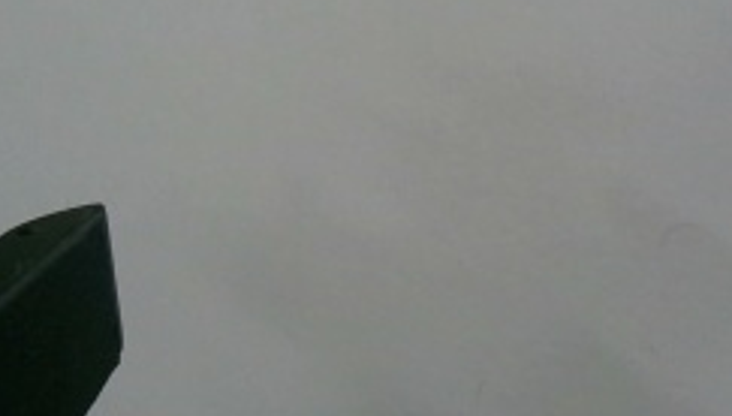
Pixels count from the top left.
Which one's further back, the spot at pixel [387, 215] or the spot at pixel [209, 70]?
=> The spot at pixel [209, 70].
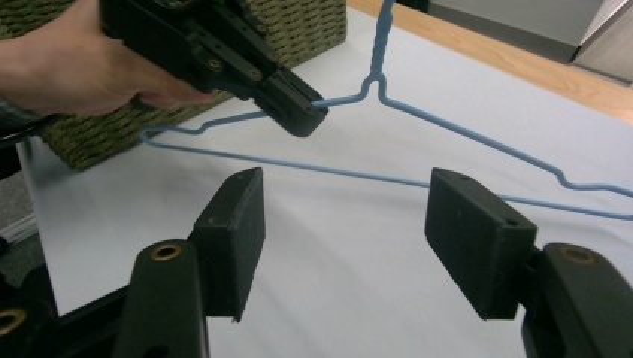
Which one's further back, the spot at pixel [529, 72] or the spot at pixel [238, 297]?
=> The spot at pixel [529, 72].
